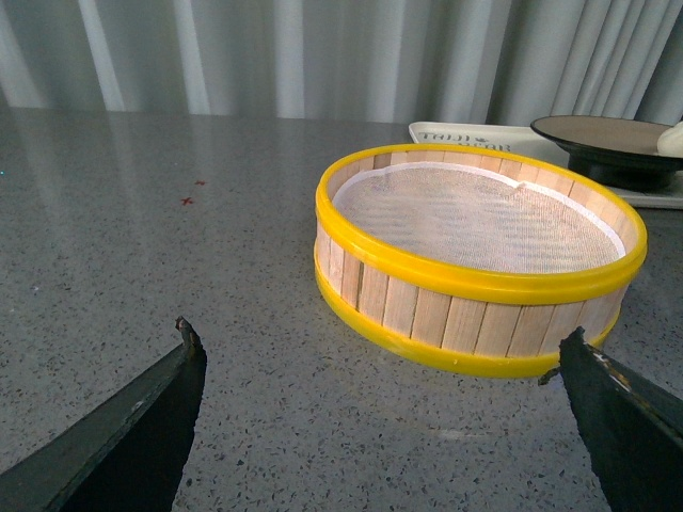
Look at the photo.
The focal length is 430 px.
[request] Estimate the distance between the camera and the spot at x=529, y=371. Report lengths in inches. Roughly is fine. Digits only.
[reply] 9
[request] the depth at the spot at x=524, y=461? Report lengths in inches. Roughly is fine. Digits only.
[reply] 8
[request] Not the pixel distance, the real one: how far is the spot at x=529, y=371 from the spot at x=524, y=461? Report lengths in inches. Roughly is fine. Digits only.
[reply] 2
[request] I need to know if the spot at x=539, y=308 is closer than 3 inches to the camera.
[reply] no
[request] what is distance between the spot at x=164, y=495 and the spot at x=539, y=308
Report lengths in inches. Roughly is fine. Digits only.
[reply] 7
